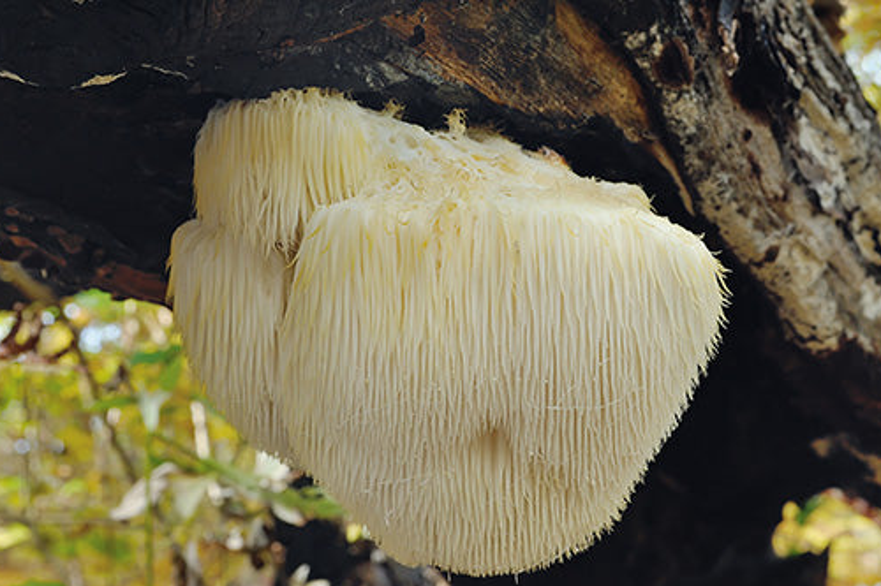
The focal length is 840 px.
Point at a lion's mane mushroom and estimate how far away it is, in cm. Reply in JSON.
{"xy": [436, 322], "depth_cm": 30.2}
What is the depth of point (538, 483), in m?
0.341
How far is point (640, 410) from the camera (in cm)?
32.8
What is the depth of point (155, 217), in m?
0.392
